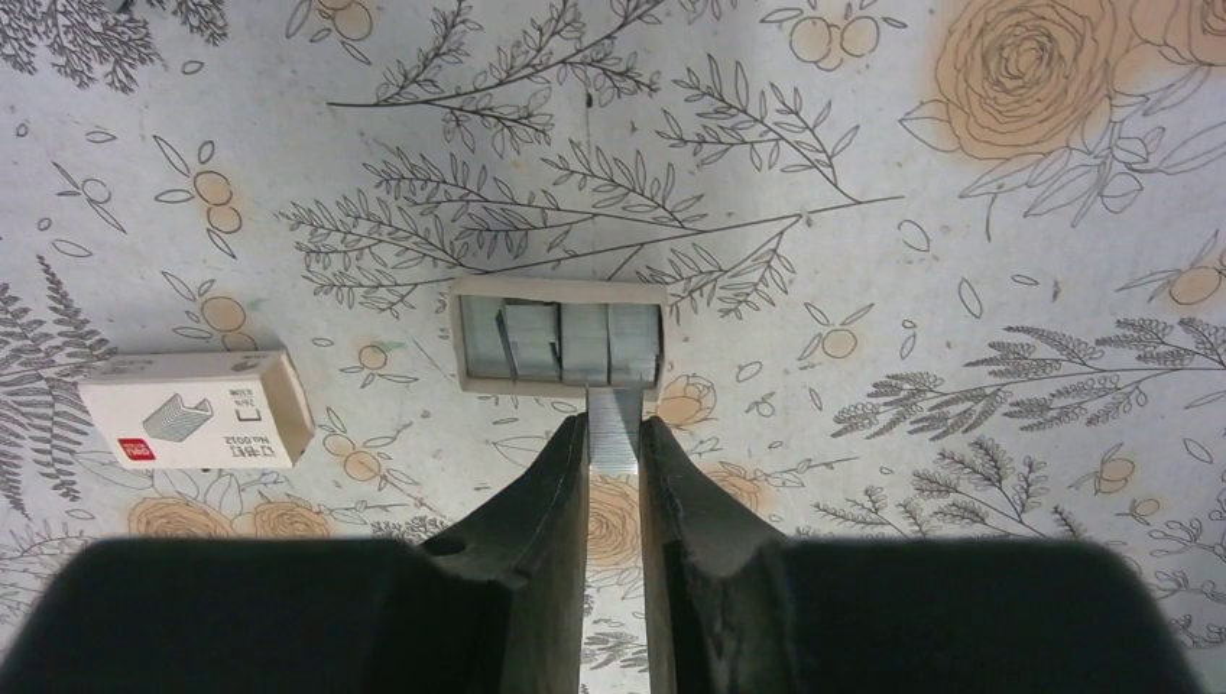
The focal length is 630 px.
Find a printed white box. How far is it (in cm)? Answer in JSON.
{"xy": [190, 411], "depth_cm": 17.3}
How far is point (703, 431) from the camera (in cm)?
18.8
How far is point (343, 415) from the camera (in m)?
0.19
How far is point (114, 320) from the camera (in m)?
0.18
